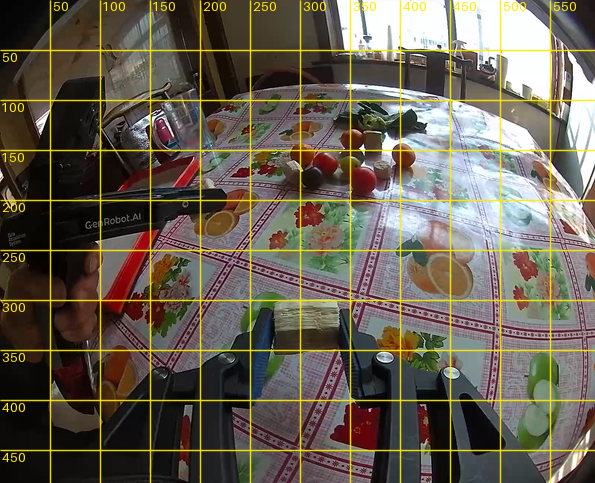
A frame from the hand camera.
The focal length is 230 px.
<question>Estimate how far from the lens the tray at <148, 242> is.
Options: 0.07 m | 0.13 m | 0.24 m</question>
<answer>0.24 m</answer>
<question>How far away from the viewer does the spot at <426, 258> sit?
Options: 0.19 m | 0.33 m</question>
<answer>0.19 m</answer>
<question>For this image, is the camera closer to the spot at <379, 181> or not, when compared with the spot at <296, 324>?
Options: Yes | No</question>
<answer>No</answer>
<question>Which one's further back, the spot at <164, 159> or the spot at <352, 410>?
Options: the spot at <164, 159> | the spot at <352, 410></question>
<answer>the spot at <164, 159></answer>
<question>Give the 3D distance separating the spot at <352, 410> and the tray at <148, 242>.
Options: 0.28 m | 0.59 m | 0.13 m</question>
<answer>0.28 m</answer>
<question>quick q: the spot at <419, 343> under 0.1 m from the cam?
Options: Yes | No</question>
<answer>No</answer>
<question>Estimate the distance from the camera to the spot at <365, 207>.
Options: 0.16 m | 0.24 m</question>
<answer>0.24 m</answer>
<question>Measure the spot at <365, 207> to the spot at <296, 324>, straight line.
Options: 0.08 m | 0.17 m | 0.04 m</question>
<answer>0.17 m</answer>
